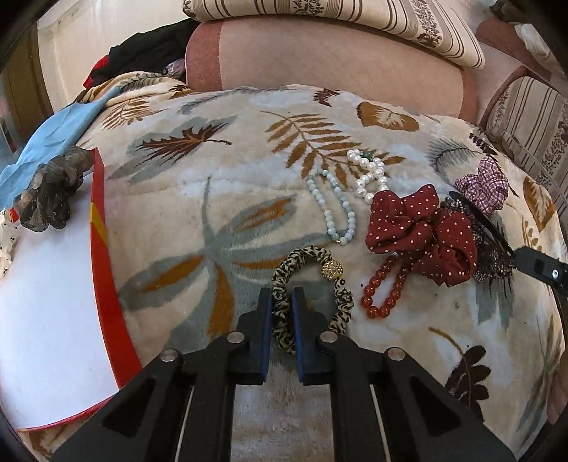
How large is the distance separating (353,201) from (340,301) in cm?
9.0

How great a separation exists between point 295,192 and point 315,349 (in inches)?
5.15

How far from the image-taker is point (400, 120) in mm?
303

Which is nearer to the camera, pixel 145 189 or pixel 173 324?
pixel 173 324

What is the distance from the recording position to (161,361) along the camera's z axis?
0.197 feet

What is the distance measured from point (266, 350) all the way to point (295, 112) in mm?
298

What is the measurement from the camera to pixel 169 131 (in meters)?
0.238

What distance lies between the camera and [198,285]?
0.125m

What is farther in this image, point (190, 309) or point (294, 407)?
point (190, 309)

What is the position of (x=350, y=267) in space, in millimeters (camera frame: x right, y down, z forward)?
(46, 20, 141)

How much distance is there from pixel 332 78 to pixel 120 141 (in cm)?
42.7

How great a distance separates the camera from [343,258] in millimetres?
145

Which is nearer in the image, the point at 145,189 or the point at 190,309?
the point at 190,309

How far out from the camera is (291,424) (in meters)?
0.082

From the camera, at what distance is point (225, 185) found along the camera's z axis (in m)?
0.171

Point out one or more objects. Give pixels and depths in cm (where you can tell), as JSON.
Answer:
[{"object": "leaf-patterned blanket", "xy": [212, 198], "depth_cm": 16.2}, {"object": "pearl bracelet", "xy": [372, 168]}, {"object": "pale blue bead bracelet", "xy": [337, 210]}, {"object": "pink bolster", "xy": [337, 64], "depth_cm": 34.9}, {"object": "dark sheer scrunchie", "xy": [49, 195]}, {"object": "red bead bracelet", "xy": [383, 288]}]

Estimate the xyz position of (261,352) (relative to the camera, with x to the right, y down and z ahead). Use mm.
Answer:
(-8, 42, 72)

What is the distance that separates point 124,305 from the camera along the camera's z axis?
0.110m
